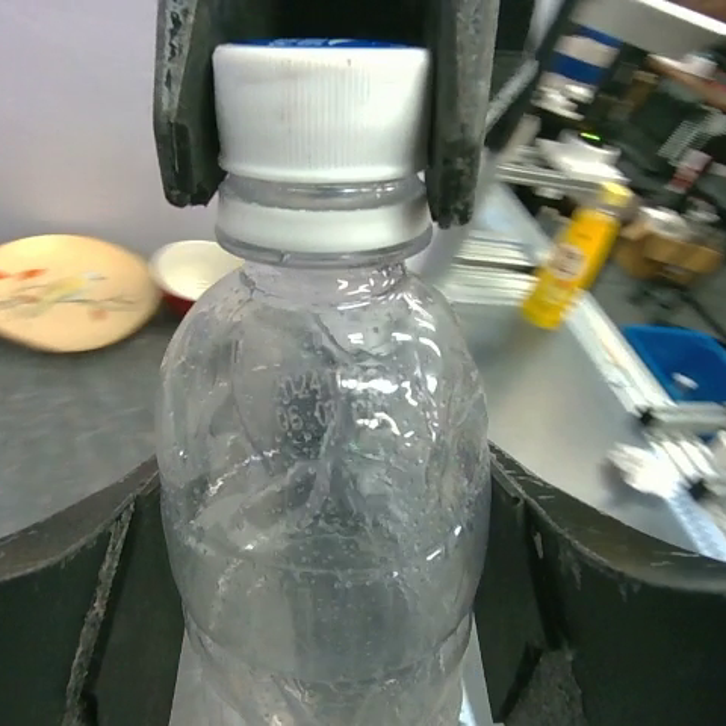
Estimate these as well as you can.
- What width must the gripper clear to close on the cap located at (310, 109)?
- I'd say 17 mm.
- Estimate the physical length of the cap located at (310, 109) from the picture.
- It comes to about 28 mm.
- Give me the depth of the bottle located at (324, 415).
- It's roughly 87 mm from the lens.
